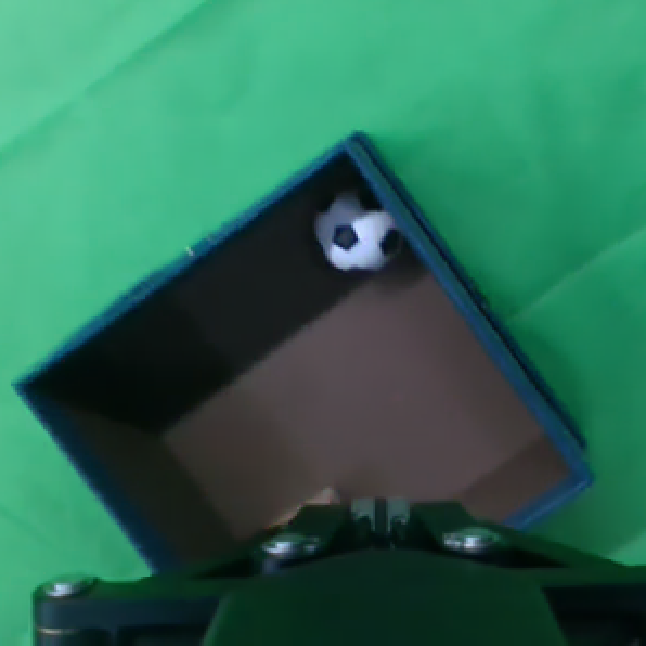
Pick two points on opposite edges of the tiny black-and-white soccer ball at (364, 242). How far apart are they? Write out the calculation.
Real span ~ 3.0 cm
Edges: (329, 208), (385, 263)
Span in pixels = sqrt((385 - 329)**2 + (263 - 208)**2) = 78 px
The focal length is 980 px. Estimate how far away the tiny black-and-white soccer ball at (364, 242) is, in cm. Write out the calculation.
Depth = focal length * real span / span in pixels = 980 * 3.0 / 78 = 37.7 cm
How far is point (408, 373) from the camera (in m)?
0.408
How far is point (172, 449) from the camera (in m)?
0.415
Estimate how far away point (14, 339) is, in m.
0.421
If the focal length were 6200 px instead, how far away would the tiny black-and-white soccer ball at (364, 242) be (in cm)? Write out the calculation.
Depth = focal length * real span / span in pixels = 6200 * 3.0 / 78 = 238.5 cm
